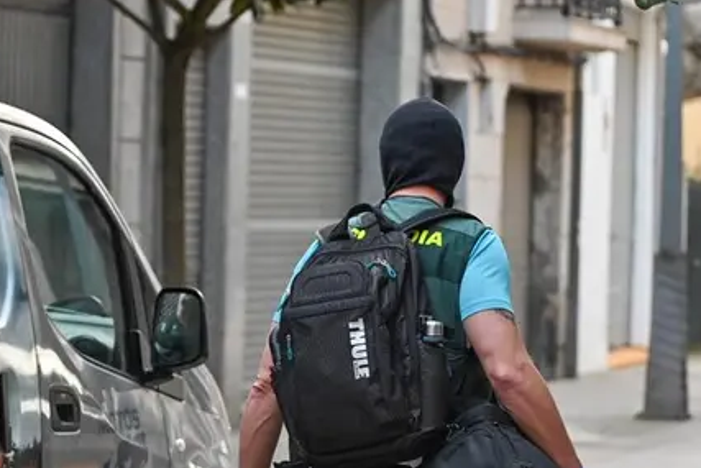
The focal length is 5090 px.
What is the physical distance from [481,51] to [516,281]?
517cm

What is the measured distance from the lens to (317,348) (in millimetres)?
10763

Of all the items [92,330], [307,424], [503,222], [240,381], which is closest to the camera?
[307,424]

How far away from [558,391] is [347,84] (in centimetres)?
699

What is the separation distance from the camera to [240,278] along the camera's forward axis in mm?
40622

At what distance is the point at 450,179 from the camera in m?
11.5

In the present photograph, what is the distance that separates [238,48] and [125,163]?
3.25 m

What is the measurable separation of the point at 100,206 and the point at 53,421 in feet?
6.50

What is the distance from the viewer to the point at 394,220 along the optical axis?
11237mm

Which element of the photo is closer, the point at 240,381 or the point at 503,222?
the point at 240,381

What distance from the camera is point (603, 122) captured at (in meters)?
59.0

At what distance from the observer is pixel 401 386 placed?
1075cm

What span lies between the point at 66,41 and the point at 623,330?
88.6 ft

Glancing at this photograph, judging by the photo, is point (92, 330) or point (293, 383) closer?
point (293, 383)

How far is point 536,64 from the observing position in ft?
177

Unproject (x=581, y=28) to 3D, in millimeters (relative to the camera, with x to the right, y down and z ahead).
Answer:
(2431, -2155, 53458)

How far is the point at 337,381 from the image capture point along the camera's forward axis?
35.3ft

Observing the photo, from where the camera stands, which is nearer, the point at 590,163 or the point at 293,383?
the point at 293,383

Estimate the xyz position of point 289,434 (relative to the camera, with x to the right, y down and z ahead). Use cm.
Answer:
(-13, 44, 1110)

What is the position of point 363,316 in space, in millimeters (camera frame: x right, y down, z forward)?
(28, 173, 10710)

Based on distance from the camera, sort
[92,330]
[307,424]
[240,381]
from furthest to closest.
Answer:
[240,381]
[92,330]
[307,424]

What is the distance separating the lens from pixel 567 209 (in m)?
55.9

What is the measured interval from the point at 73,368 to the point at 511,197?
135 feet
